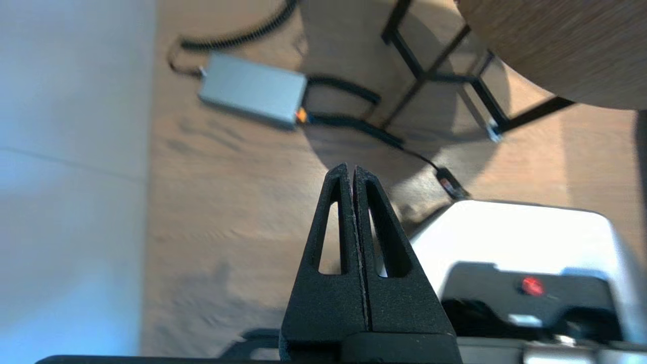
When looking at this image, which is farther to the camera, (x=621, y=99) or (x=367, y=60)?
(x=367, y=60)

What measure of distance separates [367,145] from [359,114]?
0.249 feet

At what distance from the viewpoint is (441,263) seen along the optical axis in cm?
49.8

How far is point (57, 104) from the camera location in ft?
1.419

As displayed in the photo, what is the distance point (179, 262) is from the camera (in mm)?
719

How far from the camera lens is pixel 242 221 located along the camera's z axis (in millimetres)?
740

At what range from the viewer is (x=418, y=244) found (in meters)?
0.502

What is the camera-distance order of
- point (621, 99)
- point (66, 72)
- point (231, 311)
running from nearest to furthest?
point (621, 99)
point (66, 72)
point (231, 311)

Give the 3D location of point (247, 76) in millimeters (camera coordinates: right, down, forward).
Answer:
(-157, -229, 680)

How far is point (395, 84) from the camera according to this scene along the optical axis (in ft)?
2.584

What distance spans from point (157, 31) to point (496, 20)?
74.4 cm

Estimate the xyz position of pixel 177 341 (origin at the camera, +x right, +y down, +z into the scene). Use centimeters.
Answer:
(-31.3, 33.2, 70.1)

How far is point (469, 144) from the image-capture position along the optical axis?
31.38 inches

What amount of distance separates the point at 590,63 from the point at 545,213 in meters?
0.308

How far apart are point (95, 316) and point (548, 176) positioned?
3.248 feet

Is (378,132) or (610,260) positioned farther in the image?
(378,132)

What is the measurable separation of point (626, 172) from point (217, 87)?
99.4 cm

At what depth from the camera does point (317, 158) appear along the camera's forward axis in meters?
0.764

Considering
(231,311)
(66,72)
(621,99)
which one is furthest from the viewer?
(231,311)

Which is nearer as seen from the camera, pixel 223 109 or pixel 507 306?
pixel 507 306

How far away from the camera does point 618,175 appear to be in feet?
2.638

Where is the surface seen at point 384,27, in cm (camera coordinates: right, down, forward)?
(15.2, -39.4, 80.8)

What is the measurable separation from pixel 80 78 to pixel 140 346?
0.540 meters
